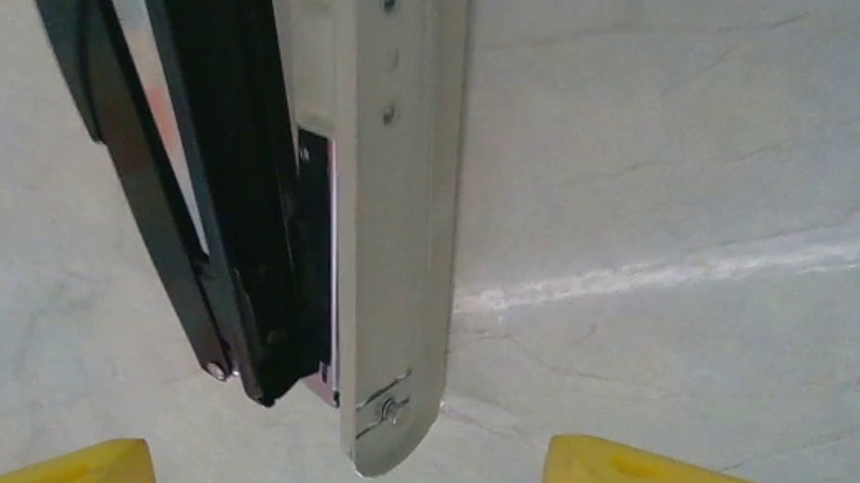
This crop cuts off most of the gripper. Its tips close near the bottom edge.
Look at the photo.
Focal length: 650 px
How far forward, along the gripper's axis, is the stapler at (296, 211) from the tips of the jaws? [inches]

3.7 inches

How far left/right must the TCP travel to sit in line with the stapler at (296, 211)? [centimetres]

1.2 centimetres to the left

